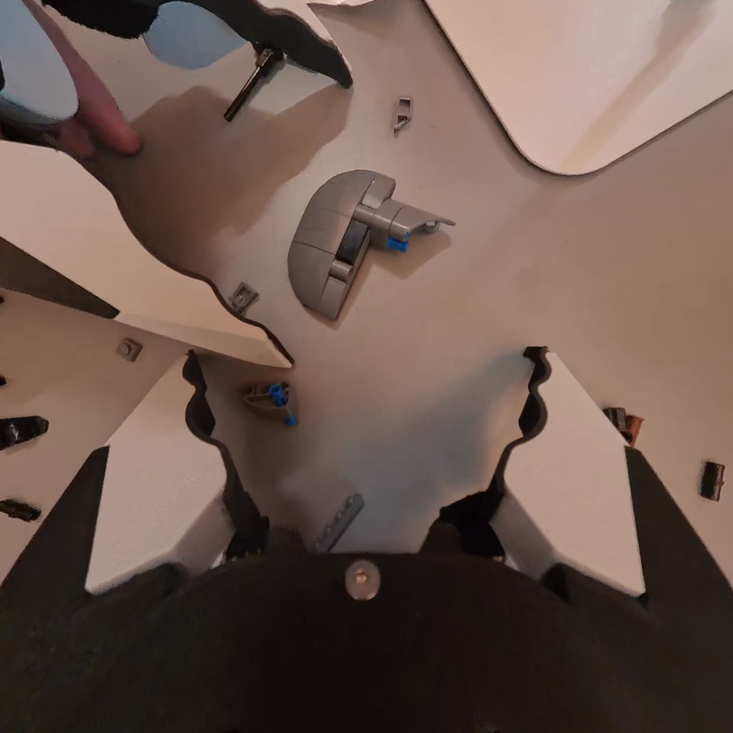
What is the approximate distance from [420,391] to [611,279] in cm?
10.2

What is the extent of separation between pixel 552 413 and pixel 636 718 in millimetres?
62

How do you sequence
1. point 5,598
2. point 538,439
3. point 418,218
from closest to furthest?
point 5,598 → point 538,439 → point 418,218

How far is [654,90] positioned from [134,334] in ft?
0.864

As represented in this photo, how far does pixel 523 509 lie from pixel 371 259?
11.7cm

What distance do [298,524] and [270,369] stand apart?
7.2cm

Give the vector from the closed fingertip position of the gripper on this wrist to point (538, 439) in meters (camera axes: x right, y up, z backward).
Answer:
(0.045, -0.034, 0.072)

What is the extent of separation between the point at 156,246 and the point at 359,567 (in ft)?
0.532

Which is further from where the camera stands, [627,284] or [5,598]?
[627,284]

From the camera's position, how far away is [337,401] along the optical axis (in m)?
0.142

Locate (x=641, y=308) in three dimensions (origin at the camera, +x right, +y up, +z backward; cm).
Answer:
(12.6, 2.6, -14.1)

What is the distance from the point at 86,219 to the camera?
0.078 meters

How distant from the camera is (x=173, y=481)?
0.225 feet

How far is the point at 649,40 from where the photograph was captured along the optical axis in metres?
0.141

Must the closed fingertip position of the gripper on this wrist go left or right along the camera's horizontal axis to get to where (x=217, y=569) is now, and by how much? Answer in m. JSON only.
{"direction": "left", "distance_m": 0.025}

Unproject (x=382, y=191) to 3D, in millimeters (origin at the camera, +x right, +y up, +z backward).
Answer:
(7, 73, -128)

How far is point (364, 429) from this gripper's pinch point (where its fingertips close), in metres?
0.045

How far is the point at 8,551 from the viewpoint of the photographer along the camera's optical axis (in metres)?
0.140

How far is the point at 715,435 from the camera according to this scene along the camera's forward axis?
0.454ft

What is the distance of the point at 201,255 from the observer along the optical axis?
144 millimetres

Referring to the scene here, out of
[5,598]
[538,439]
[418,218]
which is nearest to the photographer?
[5,598]

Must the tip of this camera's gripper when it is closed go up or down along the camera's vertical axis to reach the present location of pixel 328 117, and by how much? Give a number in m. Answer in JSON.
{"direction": "up", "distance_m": 0.103}

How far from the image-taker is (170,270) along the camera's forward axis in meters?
0.091

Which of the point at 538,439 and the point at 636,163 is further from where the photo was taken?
the point at 636,163

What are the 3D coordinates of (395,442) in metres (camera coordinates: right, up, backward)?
(0.013, -0.035, -0.141)

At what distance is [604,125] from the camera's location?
0.140m

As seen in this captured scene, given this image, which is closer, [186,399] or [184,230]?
[186,399]
